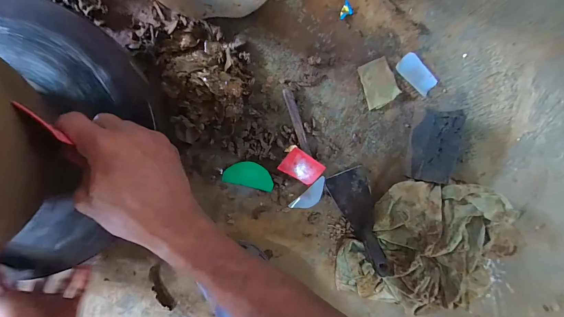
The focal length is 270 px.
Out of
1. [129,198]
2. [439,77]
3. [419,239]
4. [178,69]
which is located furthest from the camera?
[439,77]

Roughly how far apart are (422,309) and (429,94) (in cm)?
39.4

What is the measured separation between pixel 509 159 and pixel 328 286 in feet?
1.411

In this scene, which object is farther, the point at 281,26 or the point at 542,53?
the point at 542,53

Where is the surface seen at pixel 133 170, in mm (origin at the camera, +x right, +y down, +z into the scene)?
(-119, 9, 217)

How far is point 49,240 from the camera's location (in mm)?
344

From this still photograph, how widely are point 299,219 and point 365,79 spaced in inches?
10.52

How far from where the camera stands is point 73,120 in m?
0.225

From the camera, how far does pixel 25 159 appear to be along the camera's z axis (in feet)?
0.703

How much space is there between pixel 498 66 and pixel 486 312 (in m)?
0.469

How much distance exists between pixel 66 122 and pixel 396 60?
0.473 meters

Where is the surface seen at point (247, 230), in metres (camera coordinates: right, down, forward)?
(-0.059, 0.124, 0.466)

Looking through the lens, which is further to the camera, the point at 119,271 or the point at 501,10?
the point at 501,10

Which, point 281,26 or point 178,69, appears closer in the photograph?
point 178,69

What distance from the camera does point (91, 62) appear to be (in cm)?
32.8

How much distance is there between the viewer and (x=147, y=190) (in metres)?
0.220

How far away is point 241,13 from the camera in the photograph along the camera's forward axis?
37.6cm

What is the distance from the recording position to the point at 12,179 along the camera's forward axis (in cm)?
20.1

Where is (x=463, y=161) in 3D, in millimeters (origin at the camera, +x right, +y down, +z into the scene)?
(341, 5, 510)

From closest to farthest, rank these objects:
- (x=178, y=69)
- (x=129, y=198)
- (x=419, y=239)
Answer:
(x=129, y=198)
(x=178, y=69)
(x=419, y=239)

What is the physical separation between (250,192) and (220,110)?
0.146 metres

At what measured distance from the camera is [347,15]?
0.453m

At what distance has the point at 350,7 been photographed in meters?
0.449
